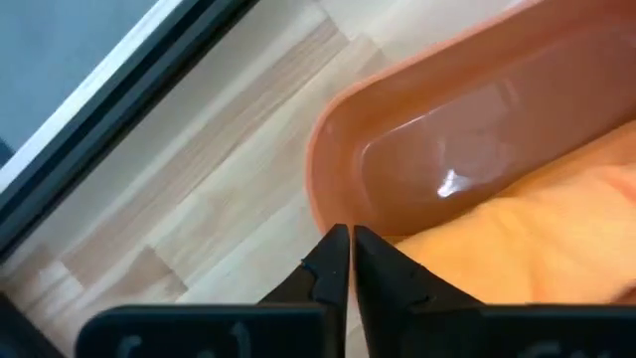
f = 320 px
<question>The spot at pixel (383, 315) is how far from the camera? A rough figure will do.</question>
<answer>That's 0.07 m.</answer>
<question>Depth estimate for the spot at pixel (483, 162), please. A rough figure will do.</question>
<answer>Maybe 0.18 m.</answer>
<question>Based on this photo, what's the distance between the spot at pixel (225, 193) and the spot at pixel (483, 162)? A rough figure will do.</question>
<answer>~0.15 m</answer>
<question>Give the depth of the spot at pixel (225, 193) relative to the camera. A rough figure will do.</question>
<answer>Roughly 0.20 m from the viewpoint.</answer>
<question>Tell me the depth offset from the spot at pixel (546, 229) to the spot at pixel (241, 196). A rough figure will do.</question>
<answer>Roughly 0.06 m.</answer>
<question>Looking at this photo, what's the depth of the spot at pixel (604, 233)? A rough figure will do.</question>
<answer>About 0.13 m.</answer>
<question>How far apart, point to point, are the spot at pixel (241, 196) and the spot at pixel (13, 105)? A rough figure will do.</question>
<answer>Approximately 0.16 m.</answer>
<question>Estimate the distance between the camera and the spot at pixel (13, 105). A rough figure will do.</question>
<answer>About 0.21 m from the camera.</answer>
